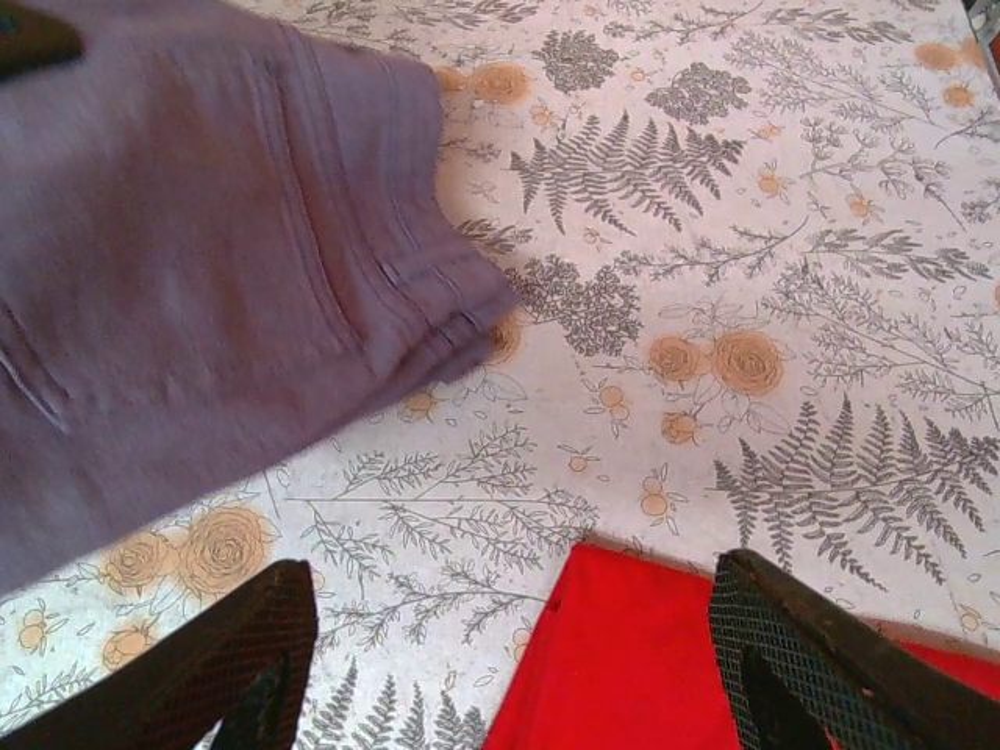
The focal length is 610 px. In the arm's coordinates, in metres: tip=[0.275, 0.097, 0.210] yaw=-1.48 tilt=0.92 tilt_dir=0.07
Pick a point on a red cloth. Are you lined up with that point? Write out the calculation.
Red cloth: at (616, 672)
Going straight down, the gripper lands at: (504, 641)
Error right in the image ≈ 0.048 m
Error up in the image ≈ -0.013 m
Image right, in the arm's axes = (cos(yaw), sin(yaw)) = (cos(-1.48), sin(-1.48)) = (0.091, -0.996)
Image up, in the arm's axes = (-sin(yaw), cos(yaw)) = (0.996, 0.091)
Move = error right * image right + error up * image up = 0.048 * (0.091, -0.996) + (-0.013) * (0.996, 0.091) = (-0.009, -0.049) m
Goal = tip + move = (0.275, 0.097) + (-0.009, -0.049) = (0.266, 0.048) m
Distance to move = sqrt((-0.009)^2 + (-0.049)^2) = 0.050 m
Lined up (within 0.02 m)? 0.050 >= 0.02, so no
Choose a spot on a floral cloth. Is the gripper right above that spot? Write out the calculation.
Floral cloth: at (735, 202)
Going straight down, the gripper lands at: (504, 641)
Error right in the image ≈ 0.147 m
Error up in the image ≈ 0.252 m
Image right, in the arm's axes = (cos(yaw), sin(yaw)) = (cos(-1.48), sin(-1.48)) = (0.091, -0.996)
Image up, in the arm's axes = (-sin(yaw), cos(yaw)) = (0.996, 0.091)
Move = error right * image right + error up * image up = 0.147 * (0.091, -0.996) + 0.252 * (0.996, 0.091) = (0.264, -0.123) m
Goal = tip + move = (0.275, 0.097) + (0.264, -0.123) = (0.539, -0.026) m
Distance to move = sqrt(0.264^2 + (-0.123)^2) = 0.291 m
Lined up (within 0.02 m)? 0.291 >= 0.02, so no
